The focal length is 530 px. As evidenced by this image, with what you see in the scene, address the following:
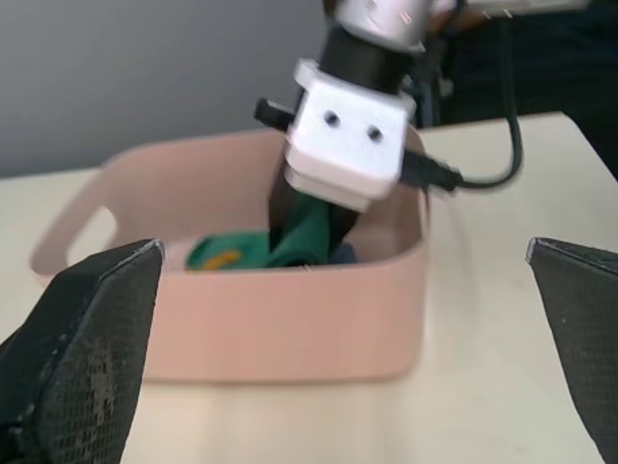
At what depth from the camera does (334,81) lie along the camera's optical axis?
24.4 centimetres

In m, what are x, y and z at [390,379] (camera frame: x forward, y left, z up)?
(0.347, -0.052, -0.094)

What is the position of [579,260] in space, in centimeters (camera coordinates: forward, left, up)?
(8.5, -4.3, -0.4)

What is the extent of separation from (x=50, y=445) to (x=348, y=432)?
0.287 m

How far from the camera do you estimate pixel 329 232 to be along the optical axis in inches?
11.62

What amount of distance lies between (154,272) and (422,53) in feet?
0.671

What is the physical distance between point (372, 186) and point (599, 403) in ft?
0.481

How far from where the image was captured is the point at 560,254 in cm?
9.1

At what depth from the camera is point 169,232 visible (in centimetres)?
43.8

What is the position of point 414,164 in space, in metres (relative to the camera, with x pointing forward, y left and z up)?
(0.239, -0.047, 0.031)

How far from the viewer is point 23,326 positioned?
2.61 inches

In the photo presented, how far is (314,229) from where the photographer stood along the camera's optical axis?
0.942 ft

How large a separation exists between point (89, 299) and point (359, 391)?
0.296 metres

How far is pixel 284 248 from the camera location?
29.1 centimetres

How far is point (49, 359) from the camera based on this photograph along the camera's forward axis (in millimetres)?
60

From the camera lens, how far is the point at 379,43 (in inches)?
9.65
